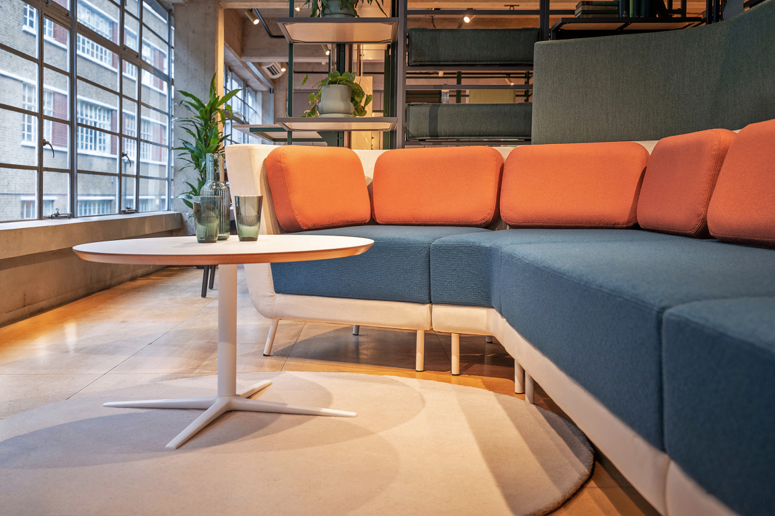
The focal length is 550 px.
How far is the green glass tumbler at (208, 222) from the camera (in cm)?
144.6
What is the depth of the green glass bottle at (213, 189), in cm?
152.1
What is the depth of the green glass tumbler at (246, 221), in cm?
149.7
